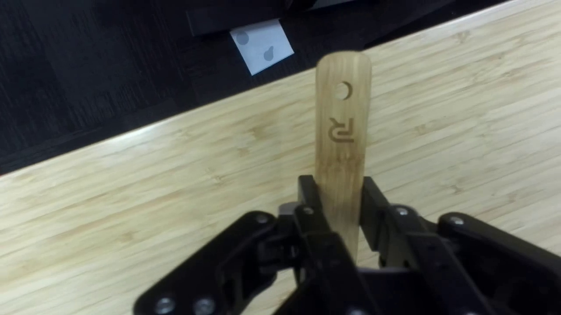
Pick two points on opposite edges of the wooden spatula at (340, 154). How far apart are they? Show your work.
Real size ≈ 2.2 cm
Endpoints: (315, 154), (364, 155)
Size in the image = sqrt((364 - 315)^2 + (155 - 154)^2) = 49 px
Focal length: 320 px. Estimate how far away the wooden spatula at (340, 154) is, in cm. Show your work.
Depth = focal length * real size / size in the image = 320 * 2.2 / 49 = 14.4 cm
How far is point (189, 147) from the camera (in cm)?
19.2
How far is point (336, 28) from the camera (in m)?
1.014
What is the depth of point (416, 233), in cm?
10.5
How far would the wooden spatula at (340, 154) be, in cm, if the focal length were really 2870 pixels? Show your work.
Depth = focal length * real size / size in the image = 2870 * 2.2 / 49 = 128.9 cm
